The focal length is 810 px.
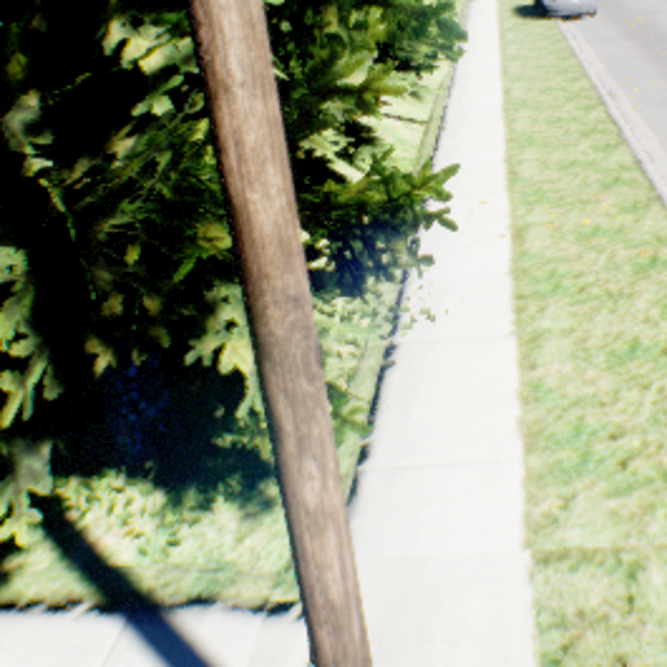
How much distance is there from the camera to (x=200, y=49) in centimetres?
221

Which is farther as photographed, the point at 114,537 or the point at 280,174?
the point at 114,537

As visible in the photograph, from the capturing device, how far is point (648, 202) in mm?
9568

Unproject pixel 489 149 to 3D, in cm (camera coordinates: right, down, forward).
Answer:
(254, -301, 1260)

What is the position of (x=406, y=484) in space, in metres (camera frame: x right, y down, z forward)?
(0.54, 0.98, 5.88)

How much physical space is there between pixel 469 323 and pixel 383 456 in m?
2.00

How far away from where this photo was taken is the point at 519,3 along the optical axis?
30.2 m

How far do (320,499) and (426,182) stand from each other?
7.15 feet

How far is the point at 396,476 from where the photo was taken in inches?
235

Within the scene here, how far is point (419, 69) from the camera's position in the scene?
9.92m

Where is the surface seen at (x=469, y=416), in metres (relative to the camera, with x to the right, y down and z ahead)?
(1.08, 0.59, 6.41)

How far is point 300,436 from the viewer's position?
278cm

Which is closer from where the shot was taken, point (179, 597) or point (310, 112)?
point (310, 112)

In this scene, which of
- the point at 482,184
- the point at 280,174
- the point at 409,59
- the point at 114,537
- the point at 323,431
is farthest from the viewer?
the point at 482,184

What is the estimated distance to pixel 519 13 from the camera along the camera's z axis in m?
27.3

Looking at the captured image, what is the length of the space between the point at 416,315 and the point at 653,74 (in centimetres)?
1168

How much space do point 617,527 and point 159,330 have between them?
300cm

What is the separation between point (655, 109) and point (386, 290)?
8244mm

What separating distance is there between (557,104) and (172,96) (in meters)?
11.5

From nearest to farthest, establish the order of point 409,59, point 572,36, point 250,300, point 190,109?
point 250,300 → point 190,109 → point 409,59 → point 572,36

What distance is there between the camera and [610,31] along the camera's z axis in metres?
22.0

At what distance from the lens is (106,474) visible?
6518 millimetres

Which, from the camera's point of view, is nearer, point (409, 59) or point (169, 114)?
point (169, 114)
